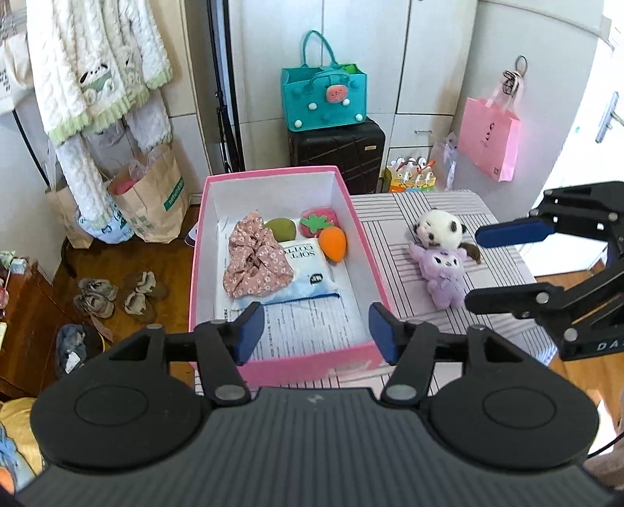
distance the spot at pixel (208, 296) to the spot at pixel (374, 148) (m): 0.90
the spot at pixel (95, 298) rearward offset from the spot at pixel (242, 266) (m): 0.66
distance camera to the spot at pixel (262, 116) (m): 1.09
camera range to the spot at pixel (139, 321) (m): 1.04
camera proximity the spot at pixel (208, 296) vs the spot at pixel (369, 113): spot at pixel (208, 296)
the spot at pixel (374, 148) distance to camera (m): 1.06
